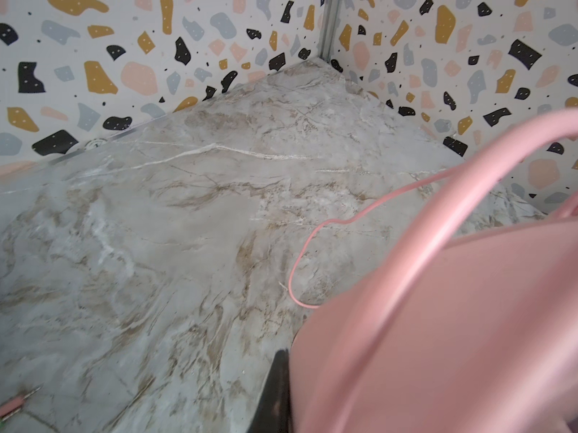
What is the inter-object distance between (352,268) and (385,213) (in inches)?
4.90

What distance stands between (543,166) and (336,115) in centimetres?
44.4

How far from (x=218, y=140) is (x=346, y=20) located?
1.571ft

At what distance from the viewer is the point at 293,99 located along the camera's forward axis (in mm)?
579

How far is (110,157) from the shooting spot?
1.444 feet

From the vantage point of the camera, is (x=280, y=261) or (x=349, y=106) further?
(x=349, y=106)

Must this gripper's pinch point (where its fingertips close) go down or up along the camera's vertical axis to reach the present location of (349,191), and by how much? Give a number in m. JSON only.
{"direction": "up", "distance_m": 0.097}

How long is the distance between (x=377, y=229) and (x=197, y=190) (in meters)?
0.313

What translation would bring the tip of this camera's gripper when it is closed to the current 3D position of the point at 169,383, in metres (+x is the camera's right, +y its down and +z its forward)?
(-0.140, 0.124, 0.185)

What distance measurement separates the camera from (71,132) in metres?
0.449

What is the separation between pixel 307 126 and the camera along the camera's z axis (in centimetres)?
53.5

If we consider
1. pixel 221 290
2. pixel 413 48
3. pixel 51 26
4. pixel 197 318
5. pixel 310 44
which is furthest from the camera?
pixel 310 44

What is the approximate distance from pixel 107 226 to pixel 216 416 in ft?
0.954

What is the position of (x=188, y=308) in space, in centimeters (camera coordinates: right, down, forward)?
(-13.0, 11.4, 32.0)

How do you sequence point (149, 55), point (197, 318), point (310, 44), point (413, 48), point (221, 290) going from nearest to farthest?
point (197, 318) → point (221, 290) → point (149, 55) → point (413, 48) → point (310, 44)

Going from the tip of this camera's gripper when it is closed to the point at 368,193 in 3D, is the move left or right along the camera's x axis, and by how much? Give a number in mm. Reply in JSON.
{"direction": "right", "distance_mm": 146}

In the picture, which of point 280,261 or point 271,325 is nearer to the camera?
point 271,325

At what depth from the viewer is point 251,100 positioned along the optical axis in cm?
56.4

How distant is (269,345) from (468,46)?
648mm

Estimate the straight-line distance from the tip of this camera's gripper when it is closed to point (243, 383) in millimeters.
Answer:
237

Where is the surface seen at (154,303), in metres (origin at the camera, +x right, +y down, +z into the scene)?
(-0.174, 0.107, 0.320)

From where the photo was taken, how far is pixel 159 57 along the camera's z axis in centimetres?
47.0

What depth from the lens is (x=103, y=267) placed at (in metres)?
0.339

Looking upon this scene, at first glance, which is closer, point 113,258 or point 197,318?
point 197,318

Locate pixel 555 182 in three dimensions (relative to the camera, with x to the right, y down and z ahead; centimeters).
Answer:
(55.5, -6.7, 48.2)

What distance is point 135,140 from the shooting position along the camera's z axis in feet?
1.529

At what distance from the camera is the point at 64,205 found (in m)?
0.384
